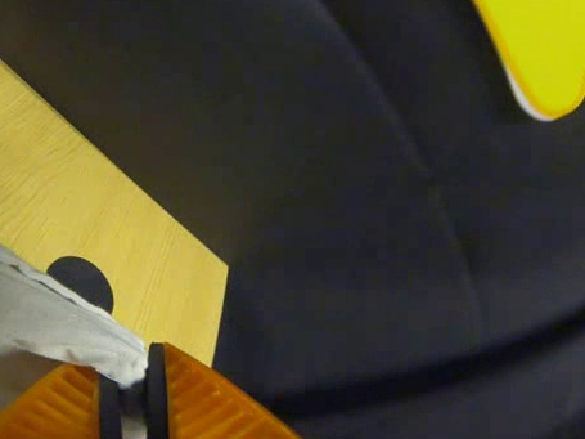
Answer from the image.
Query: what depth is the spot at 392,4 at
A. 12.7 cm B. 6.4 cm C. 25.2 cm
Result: C.
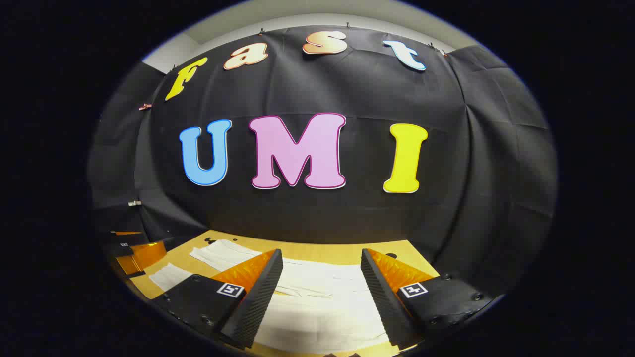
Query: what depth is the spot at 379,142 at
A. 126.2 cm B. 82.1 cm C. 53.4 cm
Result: C.
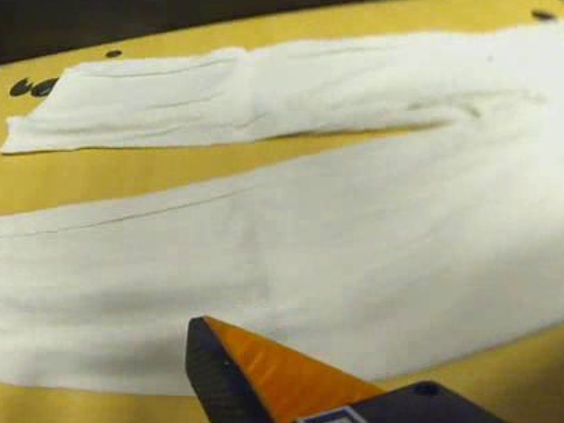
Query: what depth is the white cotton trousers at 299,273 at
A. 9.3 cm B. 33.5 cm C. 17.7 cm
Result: B.
